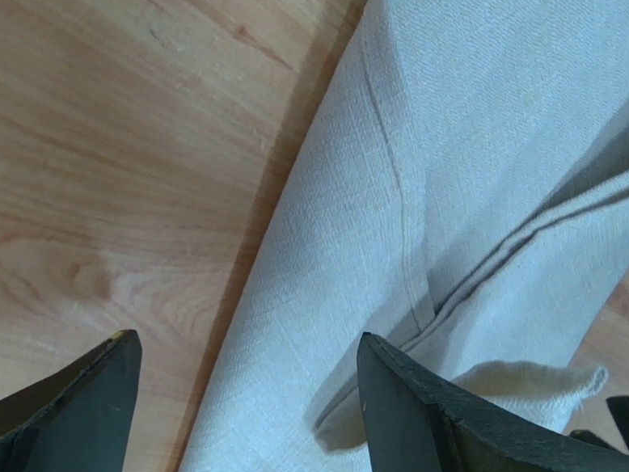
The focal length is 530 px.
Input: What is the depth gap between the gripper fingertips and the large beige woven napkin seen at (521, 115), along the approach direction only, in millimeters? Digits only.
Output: 97
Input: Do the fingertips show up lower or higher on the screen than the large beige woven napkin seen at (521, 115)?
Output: lower
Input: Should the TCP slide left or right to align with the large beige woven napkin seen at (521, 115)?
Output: right
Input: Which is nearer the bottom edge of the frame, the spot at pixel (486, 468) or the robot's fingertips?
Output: the spot at pixel (486, 468)
